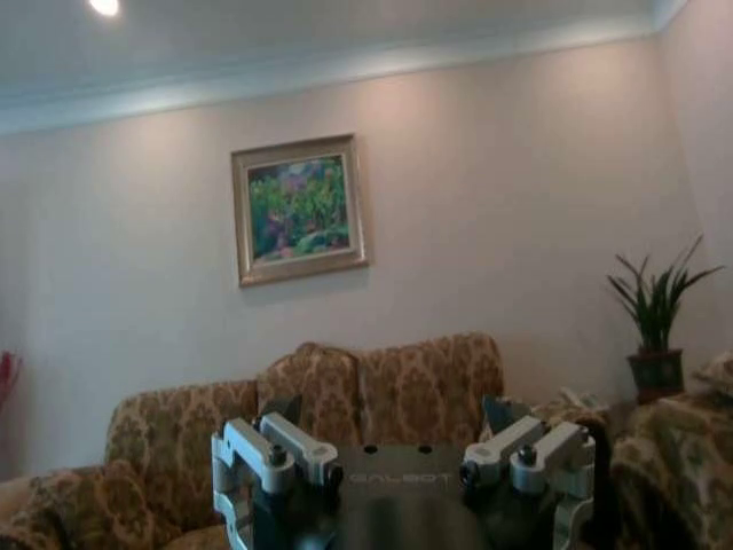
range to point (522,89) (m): 2.5
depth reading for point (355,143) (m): 2.4
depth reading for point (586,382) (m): 2.2
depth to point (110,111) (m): 2.4
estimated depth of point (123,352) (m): 2.2
